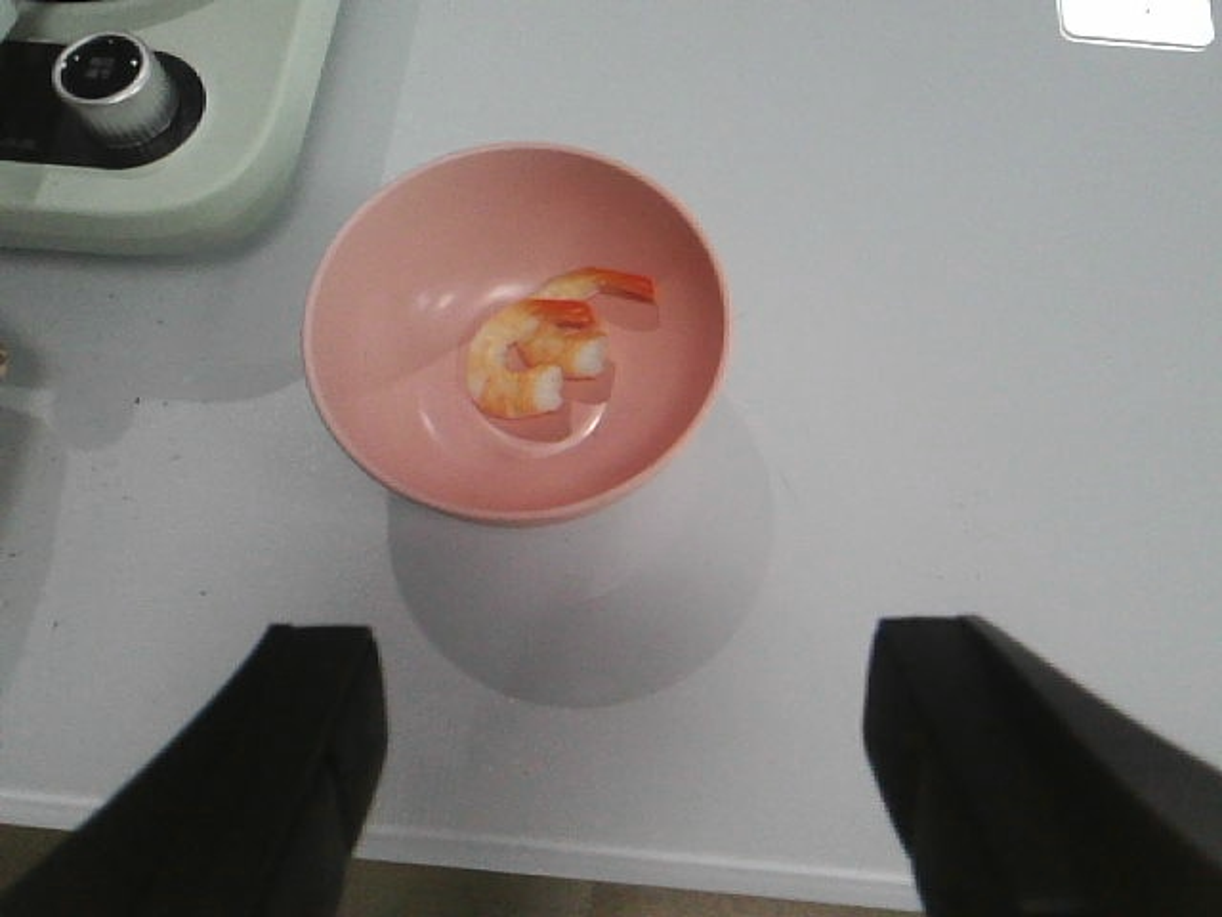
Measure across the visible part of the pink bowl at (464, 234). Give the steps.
Real size ≈ 13.2 cm
Edges: (304, 334), (728, 334)
Apparent size = 728 − 304 = 424 px
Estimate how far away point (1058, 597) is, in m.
0.319
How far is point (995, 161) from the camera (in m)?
0.388
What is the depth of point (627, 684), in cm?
30.9
